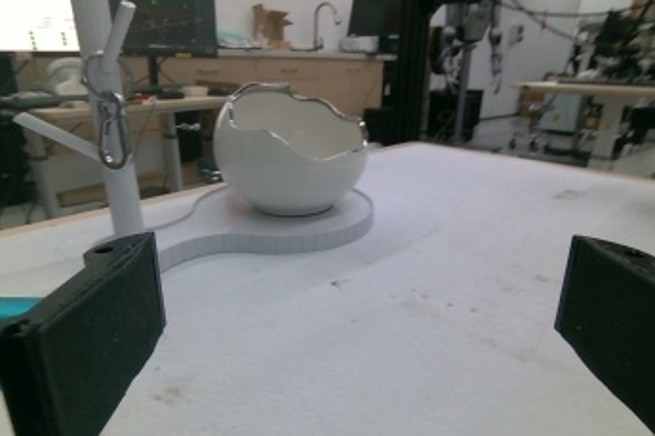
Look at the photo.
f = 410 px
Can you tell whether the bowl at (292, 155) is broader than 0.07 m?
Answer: yes
